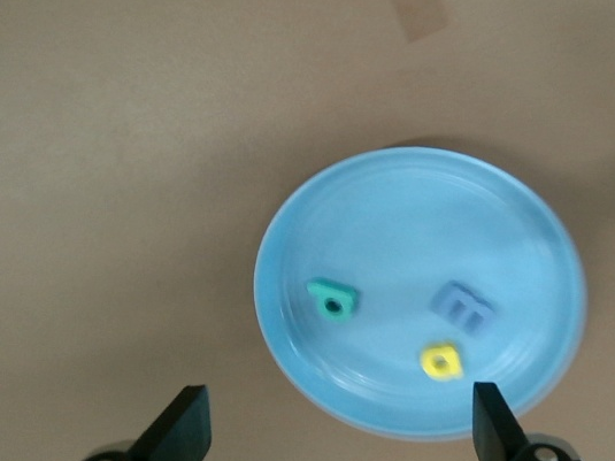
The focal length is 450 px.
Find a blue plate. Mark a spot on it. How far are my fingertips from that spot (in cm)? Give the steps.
Where the fingertips would meet: pixel (343, 391), depth ≈ 16.4 cm
Blue plate: pixel (420, 276), depth ≈ 28.5 cm
Ahead = object depth - fingertip depth = 28.5 - 16.4 = 12.1 cm
Right of the fingertips ≈ 4.1 cm
Down from the fingertips ≈ -2.8 cm
Straight-line distance = sqrt(ahead^2 + right^2 + down^2) = sqrt(12.1^2 + 4.1^2 + (-2.8)^2) = 13.1 cm
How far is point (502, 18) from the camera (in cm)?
23.3
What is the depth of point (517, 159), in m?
0.256
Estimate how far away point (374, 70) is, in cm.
25.0
